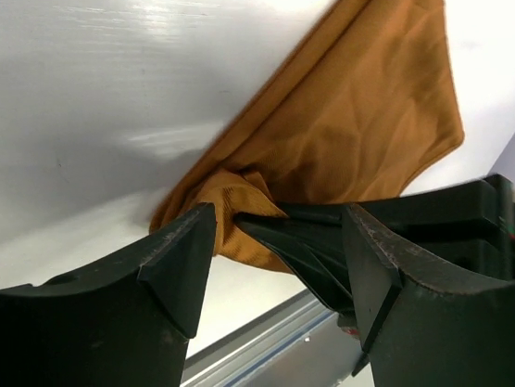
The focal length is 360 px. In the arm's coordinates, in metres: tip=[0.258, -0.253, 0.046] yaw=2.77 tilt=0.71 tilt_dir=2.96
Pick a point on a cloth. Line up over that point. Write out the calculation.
Cloth: pixel (357, 113)
Going straight down, the gripper lands at: (226, 161)
Offset right in the picture ≈ 0.092 m
Offset up in the picture ≈ -0.015 m (measured in the arm's xy plane; from this camera angle, the point appears above the landing spot)
Picture right, in the arm's axes = (cos(yaw), sin(yaw)) = (cos(2.77), sin(2.77)) = (-0.932, 0.363)
Picture up, in the arm's axes = (-sin(yaw), cos(yaw)) = (-0.363, -0.932)
Move = offset right * picture right + offset up * picture up = 0.092 * (-0.932, 0.363) + (-0.015) * (-0.363, -0.932) = (-0.080, 0.047) m
Goal = tip + move = (0.258, -0.253) + (-0.080, 0.047) = (0.178, -0.206) m
Distance to move = sqrt((-0.080)^2 + 0.047^2) = 0.093 m
Lined up before the move (within 0.02 m)? 0.093 >= 0.02, so no
